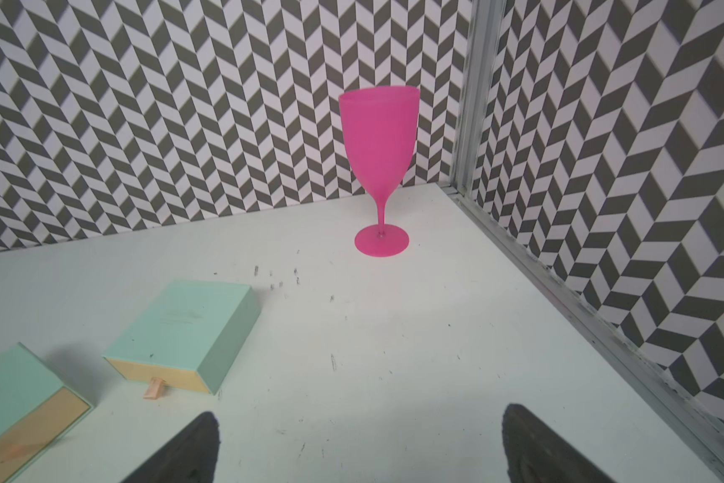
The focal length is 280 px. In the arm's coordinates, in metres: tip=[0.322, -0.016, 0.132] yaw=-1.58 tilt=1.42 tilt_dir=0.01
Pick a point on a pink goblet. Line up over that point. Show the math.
Pink goblet: at (379, 148)
Spot straight below the gripper: below the image
Offset right in the image ≈ 0.045 m
Offset up in the image ≈ 0.256 m
Image right, in the arm's axes = (cos(yaw), sin(yaw)) = (cos(-1.58), sin(-1.58)) = (-0.009, -1.000)
Image up, in the arm's axes = (-sin(yaw), cos(yaw)) = (1.000, -0.009)
Move = offset right × image right + offset up × image up = 0.045 × (-0.009, -1.000) + 0.256 × (1.000, -0.009) = (0.256, -0.047) m
Target = tip + move = (0.322, -0.016) + (0.256, -0.047) = (0.578, -0.063) m
Distance to move = √(0.256² + (-0.047)²) = 0.260 m
Lined up to begin with (within 0.02 m)? 0.260 ≥ 0.02, so no
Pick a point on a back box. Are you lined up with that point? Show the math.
Back box: at (188, 322)
Spot straight below the gripper: below the image
Offset right in the image ≈ -0.148 m
Offset up in the image ≈ 0.137 m
Image right, in the arm's axes = (cos(yaw), sin(yaw)) = (cos(-1.58), sin(-1.58)) = (-0.009, -1.000)
Image up, in the arm's axes = (-sin(yaw), cos(yaw)) = (1.000, -0.009)
Move = offset right × image right + offset up × image up = -0.148 × (-0.009, -1.000) + 0.137 × (1.000, -0.009) = (0.138, 0.147) m
Target = tip + move = (0.322, -0.016) + (0.138, 0.147) = (0.460, 0.131) m
Distance to move = √(0.138² + 0.147²) = 0.202 m
Lined up (within 0.02 m)? 0.202 ≥ 0.02, so no
